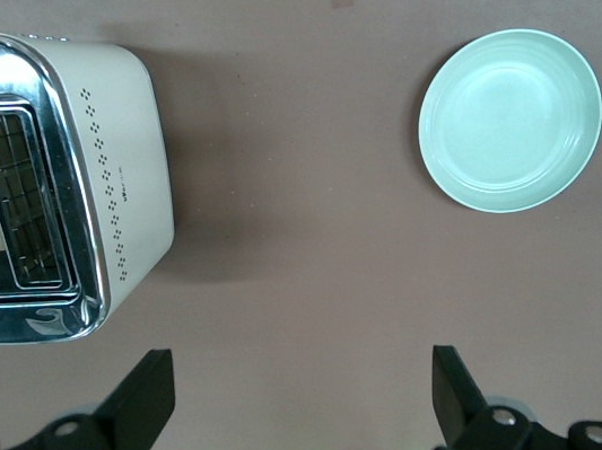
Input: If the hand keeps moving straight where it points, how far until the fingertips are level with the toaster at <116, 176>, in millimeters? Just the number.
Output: 215
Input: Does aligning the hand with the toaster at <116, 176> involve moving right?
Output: no
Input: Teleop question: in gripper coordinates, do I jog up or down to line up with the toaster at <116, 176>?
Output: up
